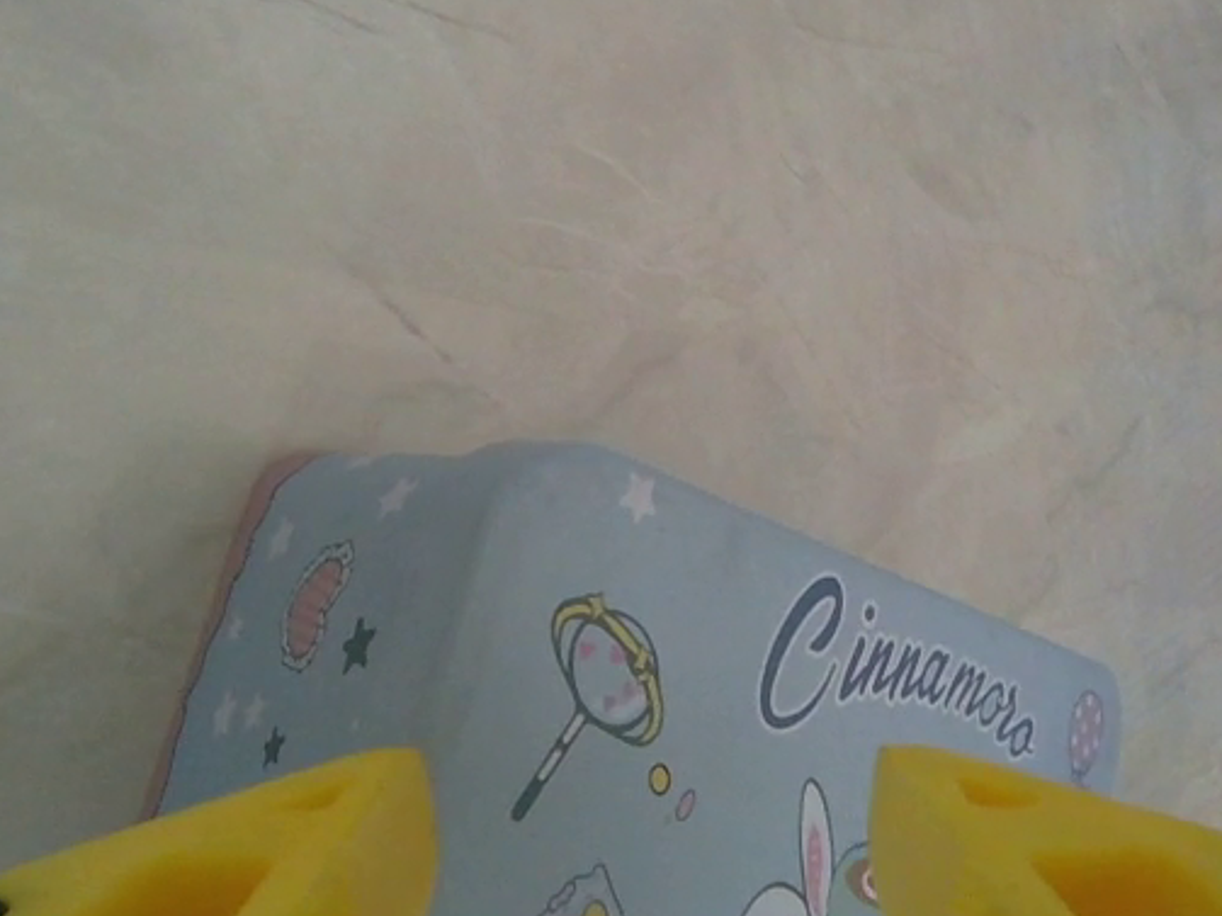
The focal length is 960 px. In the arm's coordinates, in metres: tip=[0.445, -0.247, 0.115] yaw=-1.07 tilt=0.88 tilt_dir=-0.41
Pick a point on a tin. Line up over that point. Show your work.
Tin: pixel (849, 628)
Spot straight below the gripper: (551, 763)
Error right in the image: about 0.054 m
Error up in the image: about 0.008 m
Image right, in the arm's axes = (cos(yaw), sin(yaw)) = (cos(-1.07), sin(-1.07)) = (0.480, -0.877)
Image up, in the arm's axes = (-sin(yaw), cos(yaw)) = (0.877, 0.480)
Move = error right * image right + error up * image up = 0.054 * (0.480, -0.877) + 0.008 * (0.877, 0.480) = (0.033, -0.044) m
Goal = tip + move = (0.445, -0.247) + (0.033, -0.044) = (0.478, -0.291) m
Length of the move = sqrt(0.033^2 + (-0.044)^2) = 0.055 m
Lined up before moving (within 0.02 m)? 0.055 >= 0.02, so no
